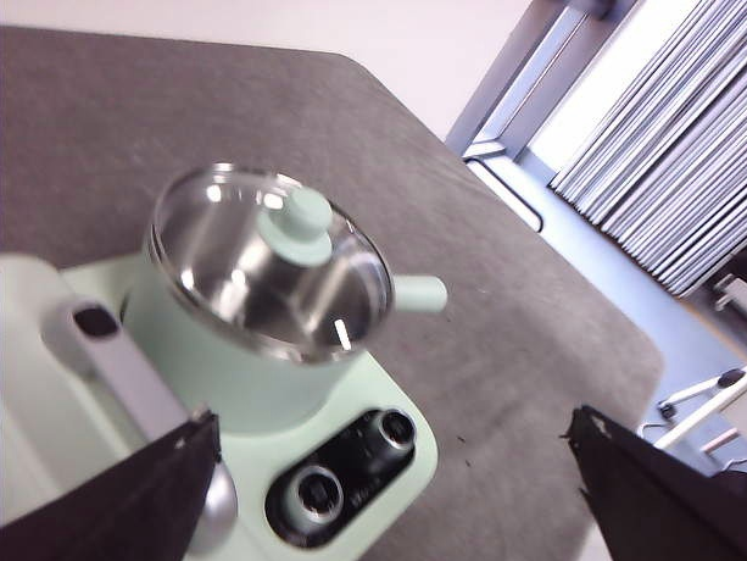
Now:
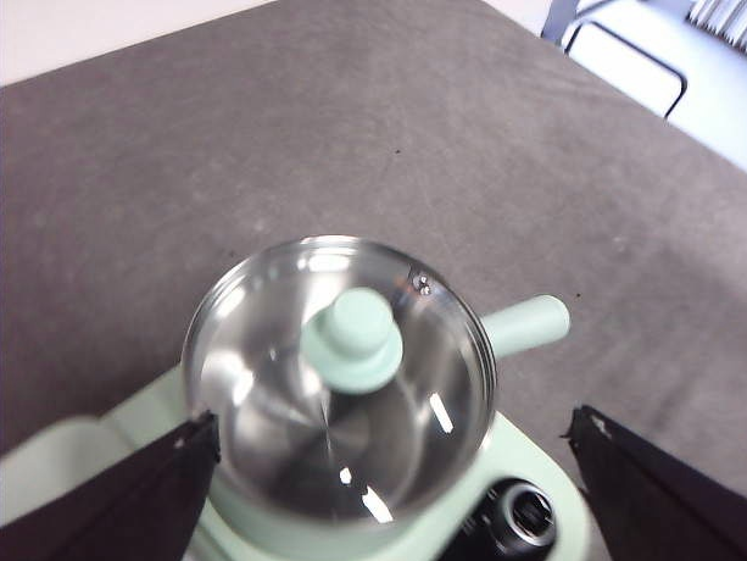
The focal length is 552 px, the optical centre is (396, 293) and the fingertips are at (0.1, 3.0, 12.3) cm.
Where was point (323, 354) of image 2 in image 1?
[275, 231]
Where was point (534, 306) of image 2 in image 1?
[422, 281]
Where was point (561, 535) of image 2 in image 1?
[415, 453]
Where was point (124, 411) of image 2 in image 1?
[74, 277]
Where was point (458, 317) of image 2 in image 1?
[370, 256]
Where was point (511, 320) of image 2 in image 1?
[403, 284]
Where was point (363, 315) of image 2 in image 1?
[313, 206]
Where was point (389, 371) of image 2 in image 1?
[320, 257]
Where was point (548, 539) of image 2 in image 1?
[409, 448]
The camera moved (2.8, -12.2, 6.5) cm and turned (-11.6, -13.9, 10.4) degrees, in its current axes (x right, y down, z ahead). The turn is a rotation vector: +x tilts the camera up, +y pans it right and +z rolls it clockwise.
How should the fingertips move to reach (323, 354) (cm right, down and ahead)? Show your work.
Match in image 1: (275, 231)
Lens distortion: small
With the camera's turn undone = (275, 231) rotated by (11.6, 13.9, -10.4) degrees = (389, 128)
Parallax in y = 128 - 354 = -226 px
Pixels from centre = 128 - 293 = -165 px
Depth = (focal length * move down - pixels from centre * move ahead) / parallax = (552 * (-12.2) - (-165) * 6.5) / (-226) = (-6734.4 - (-1072.5)) / (-226) = -5661.9 / (-226) = 25.1 cm
Right of the camera = (x - centre x) * depth / focal length = (323 - 396) * 25.1 / 552 = -3.3 cm
Down from the camera = (y - centre y) * depth / focal length = (354 - 293) * 25.1 / 552 = 2.8 cm
From the fingertips = (right, down, depth) - fingertips = (-3.3, 2.8, 25.1) - (0.1, 3.0, 12.3) = (-3.4, -0.2, 12.8) cm
Between the fingers? no
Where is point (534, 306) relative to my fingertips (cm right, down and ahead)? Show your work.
Match in image 1: (422, 281)
Lens distortion: small
With the camera's turn undone = (422, 281) rotated by (11.6, 13.9, -10.4) degrees = (549, 147)
Parallax in y = 147 - 306 = -159 px
Pixels from centre = 147 - 293 = -146 px
Depth = (focal length * move down - pixels from centre * move ahead) / parallax = (552 * (-12.2) - (-146) * 6.5) / (-159) = (-6734.4 - (-949)) / (-159) = -5785.4 / (-159) = 36.4 cm
Right of the camera = (x - centre x) * depth / focal length = (534 - 396) * 36.4 / 552 = 9.1 cm
Down from the camera = (y - centre y) * depth / focal length = (306 - 293) * 36.4 / 552 = 0.9 cm
From the fingertips = (right, down, depth) - fingertips = (9.1, 0.9, 36.4) - (0.1, 3.0, 12.3) = (9.0, -2.1, 24.1) cm
Between the fingers? no
